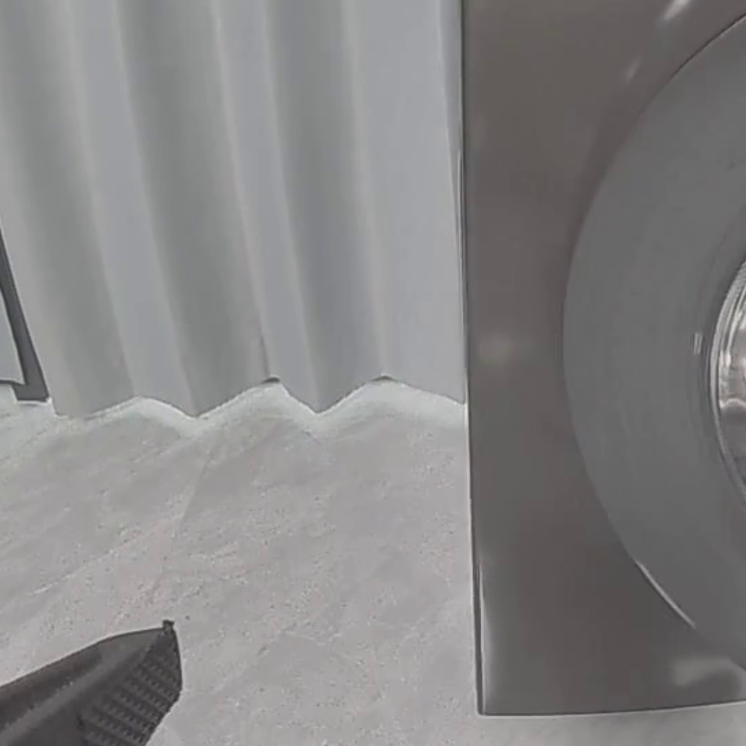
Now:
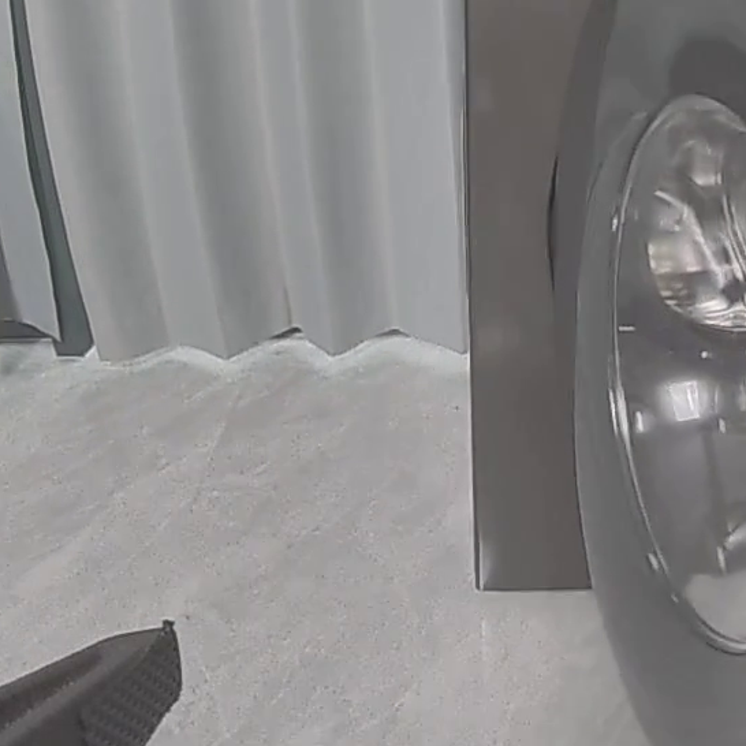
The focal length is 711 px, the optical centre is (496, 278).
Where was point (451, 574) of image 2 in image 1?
[448, 688]
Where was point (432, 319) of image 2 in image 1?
[427, 360]
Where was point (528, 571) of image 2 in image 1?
[537, 689]
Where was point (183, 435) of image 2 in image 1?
[146, 503]
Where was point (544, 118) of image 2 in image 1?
[569, 174]
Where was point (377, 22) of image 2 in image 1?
[361, 30]
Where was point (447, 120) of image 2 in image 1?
[442, 145]
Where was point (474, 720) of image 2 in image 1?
out of view
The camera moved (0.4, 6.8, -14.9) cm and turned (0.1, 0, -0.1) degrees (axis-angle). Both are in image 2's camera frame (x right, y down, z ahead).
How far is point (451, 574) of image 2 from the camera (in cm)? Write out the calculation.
Match in image 1: (448, 688)
Lens distortion: too large to triangulate
Estimated depth ≈ 82.3 cm
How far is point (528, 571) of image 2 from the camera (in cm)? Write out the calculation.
Match in image 1: (537, 689)
Lens distortion: too large to triangulate
Estimated depth ≈ 75.9 cm
